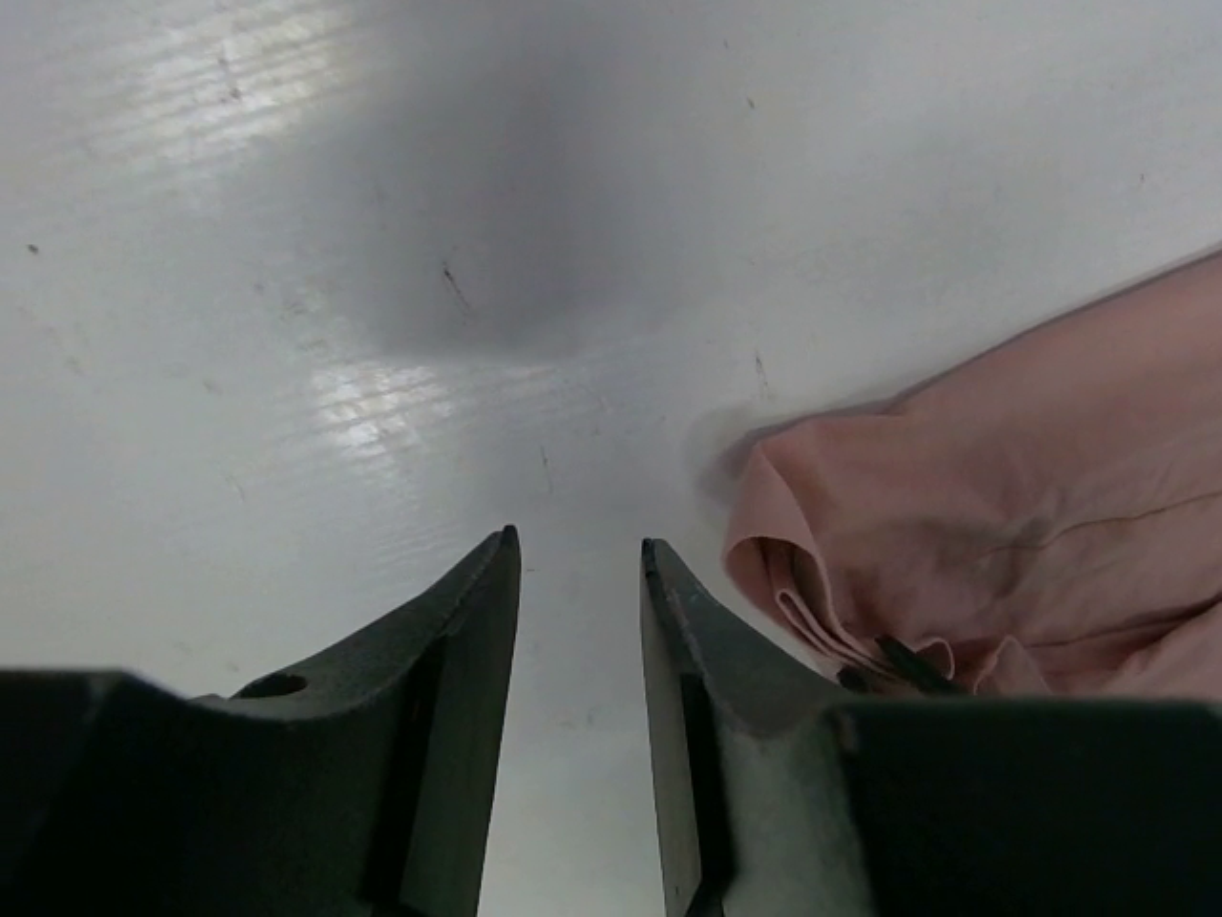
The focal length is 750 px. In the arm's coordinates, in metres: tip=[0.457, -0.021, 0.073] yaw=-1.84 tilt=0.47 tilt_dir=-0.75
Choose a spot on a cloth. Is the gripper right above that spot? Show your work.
Cloth: at (1016, 520)
Spot straight below the gripper: (538, 431)
Gap right in the picture ≈ 0.149 m
Gap up in the picture ≈ -0.039 m
Picture right, in the arm's axes = (cos(yaw), sin(yaw)) = (cos(-1.84), sin(-1.84)) = (-0.266, -0.964)
Picture up, in the arm's axes = (-sin(yaw), cos(yaw)) = (0.964, -0.266)
Move = gap right × picture right + gap up × picture up = 0.149 × (-0.266, -0.964) + (-0.039) × (0.964, -0.266) = (-0.077, -0.133) m
New position = tip + move = (0.457, -0.021) + (-0.077, -0.133) = (0.380, -0.154) m
Length of the move = √((-0.077)² + (-0.133)²) = 0.154 m
Lined up (within 0.02 m)? 0.154 ≥ 0.02, so no
